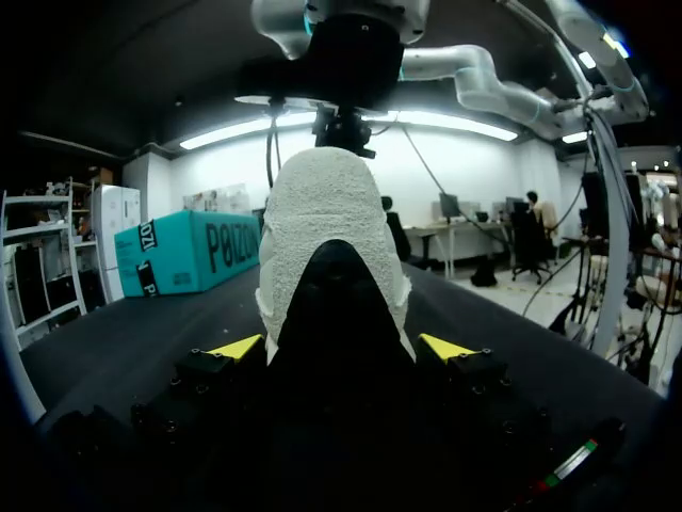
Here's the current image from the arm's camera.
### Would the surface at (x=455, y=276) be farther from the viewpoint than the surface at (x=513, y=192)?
no

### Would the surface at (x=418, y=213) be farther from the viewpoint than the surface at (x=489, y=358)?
yes

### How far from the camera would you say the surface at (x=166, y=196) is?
9.4 feet, roughly.

